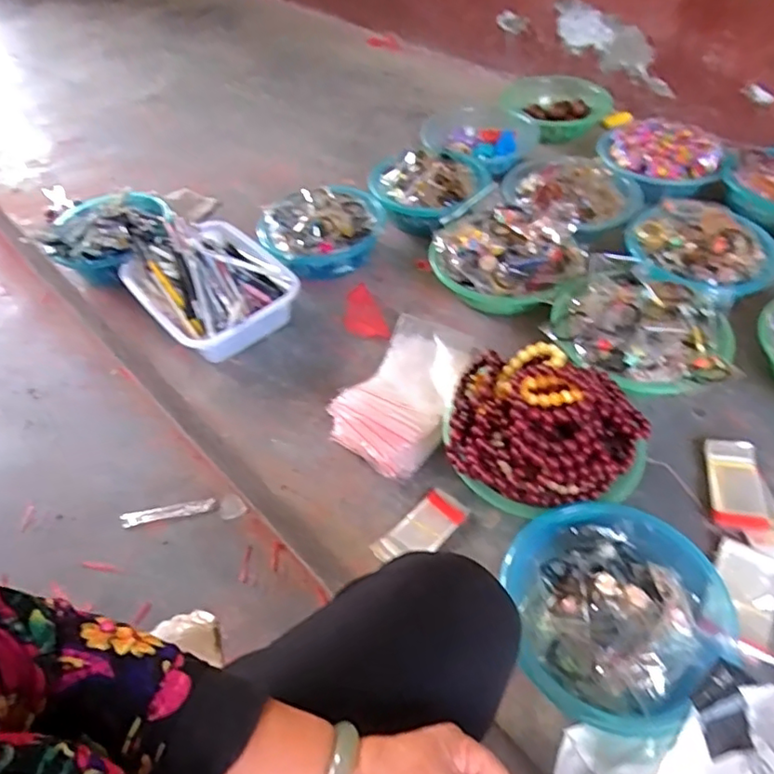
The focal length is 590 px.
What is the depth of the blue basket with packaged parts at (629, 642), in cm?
61.6
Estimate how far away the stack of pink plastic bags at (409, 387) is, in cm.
83.8
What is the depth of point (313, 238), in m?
0.99
